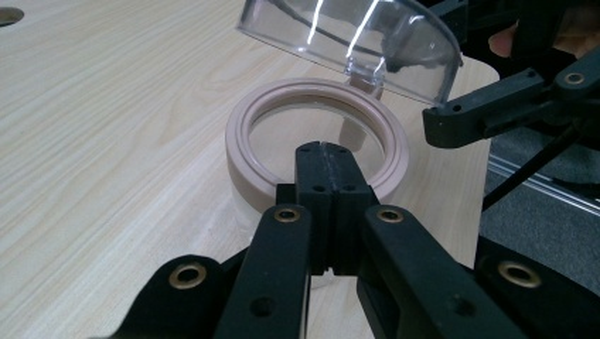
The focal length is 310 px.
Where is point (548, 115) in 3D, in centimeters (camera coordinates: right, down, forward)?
(9.4, -2.1, 11.5)

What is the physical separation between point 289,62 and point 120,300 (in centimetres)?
26.4

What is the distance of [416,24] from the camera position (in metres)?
0.12

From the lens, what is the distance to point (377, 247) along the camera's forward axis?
0.07m

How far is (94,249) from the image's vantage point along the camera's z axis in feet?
0.61

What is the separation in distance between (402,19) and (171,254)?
6.96 inches

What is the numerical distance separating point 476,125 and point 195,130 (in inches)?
8.17

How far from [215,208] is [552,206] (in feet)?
4.20

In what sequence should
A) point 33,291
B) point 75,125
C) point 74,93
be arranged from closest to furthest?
1. point 33,291
2. point 75,125
3. point 74,93

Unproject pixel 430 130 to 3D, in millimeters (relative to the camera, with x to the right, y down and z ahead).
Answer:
(55, -16, 128)

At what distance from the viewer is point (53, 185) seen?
211mm

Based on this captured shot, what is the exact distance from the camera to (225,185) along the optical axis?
225mm

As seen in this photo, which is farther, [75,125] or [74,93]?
[74,93]

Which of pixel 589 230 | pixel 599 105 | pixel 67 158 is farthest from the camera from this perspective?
pixel 589 230

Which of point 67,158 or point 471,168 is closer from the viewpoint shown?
point 67,158

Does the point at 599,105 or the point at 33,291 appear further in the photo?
the point at 33,291

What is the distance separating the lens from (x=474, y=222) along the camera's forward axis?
22.6 cm

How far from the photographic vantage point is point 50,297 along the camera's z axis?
168 millimetres

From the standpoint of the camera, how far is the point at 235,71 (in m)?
0.31

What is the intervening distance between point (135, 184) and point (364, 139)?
165 mm

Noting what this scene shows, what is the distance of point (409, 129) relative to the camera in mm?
283

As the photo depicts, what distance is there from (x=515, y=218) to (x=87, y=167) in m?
1.20

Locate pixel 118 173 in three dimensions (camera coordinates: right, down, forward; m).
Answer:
(-0.133, 0.002, 0.223)
